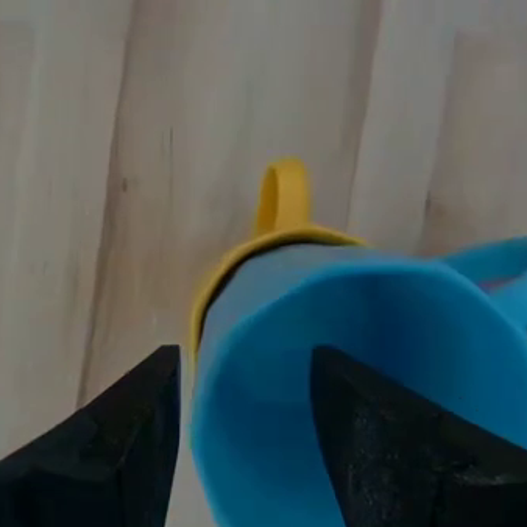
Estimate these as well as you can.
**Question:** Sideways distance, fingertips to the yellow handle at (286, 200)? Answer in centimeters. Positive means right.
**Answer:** 2.1

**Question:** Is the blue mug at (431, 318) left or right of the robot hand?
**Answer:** right

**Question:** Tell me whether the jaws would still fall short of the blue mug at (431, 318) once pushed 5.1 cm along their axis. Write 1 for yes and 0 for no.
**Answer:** 0

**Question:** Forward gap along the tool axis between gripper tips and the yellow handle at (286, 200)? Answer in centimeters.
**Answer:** 10.7

